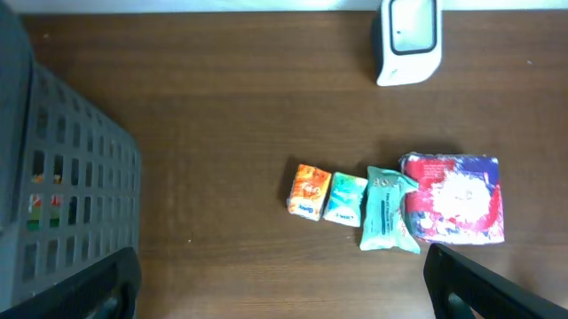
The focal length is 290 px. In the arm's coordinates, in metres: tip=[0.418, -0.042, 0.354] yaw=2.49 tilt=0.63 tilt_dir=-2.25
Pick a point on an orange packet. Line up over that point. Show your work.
Orange packet: at (306, 198)
Where the gripper would land: (278, 221)
Gap right in the image ≈ 0.042 m
Gap up in the image ≈ 0.034 m
Image right, in the arm's axes = (cos(yaw), sin(yaw)) = (cos(2.49), sin(2.49)) = (-0.795, 0.606)
Image up, in the arm's axes = (-sin(yaw), cos(yaw)) = (-0.606, -0.795)
Move = gap right × image right + gap up × image up = 0.042 × (-0.795, 0.606) + 0.034 × (-0.606, -0.795) = (-0.054, -0.002) m
Goal = tip + move = (0.418, -0.042) + (-0.054, -0.002) = (0.364, -0.044) m
Distance to move = √((-0.054)² + (-0.002)²) = 0.054 m
Lined up to begin with (within 0.02 m)? 0.054 ≥ 0.02, so no
